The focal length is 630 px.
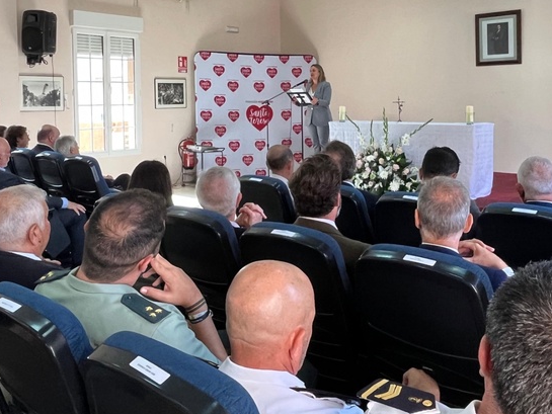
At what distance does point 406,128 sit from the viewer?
7145mm

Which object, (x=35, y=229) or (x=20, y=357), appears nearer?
(x=20, y=357)

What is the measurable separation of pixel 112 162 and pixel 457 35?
17.6ft

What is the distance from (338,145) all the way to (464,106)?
5.49 metres

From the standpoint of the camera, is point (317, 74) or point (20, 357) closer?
point (20, 357)

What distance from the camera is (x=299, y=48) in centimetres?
1137

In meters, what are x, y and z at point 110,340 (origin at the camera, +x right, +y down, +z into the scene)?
(-0.31, 0.25, 1.16)

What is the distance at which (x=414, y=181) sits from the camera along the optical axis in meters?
5.60

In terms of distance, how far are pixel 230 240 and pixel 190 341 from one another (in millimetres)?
939

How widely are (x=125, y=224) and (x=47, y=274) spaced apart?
40 centimetres

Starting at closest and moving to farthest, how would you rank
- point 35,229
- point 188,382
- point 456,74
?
point 188,382 < point 35,229 < point 456,74

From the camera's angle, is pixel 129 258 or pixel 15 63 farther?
pixel 15 63

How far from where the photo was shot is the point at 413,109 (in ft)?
32.2

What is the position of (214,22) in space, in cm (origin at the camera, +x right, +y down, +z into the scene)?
(-103, -308, 1050)

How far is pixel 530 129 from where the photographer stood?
8693mm

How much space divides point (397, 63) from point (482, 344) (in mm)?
9410

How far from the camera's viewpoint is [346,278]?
219cm

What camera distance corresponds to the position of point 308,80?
1002 cm

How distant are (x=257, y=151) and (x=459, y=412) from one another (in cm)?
983

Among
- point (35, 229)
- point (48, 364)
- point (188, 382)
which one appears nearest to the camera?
point (188, 382)

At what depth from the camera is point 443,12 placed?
9375 mm

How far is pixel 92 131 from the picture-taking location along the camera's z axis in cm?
909

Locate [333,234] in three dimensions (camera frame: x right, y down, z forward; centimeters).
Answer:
(24, 12, 270)
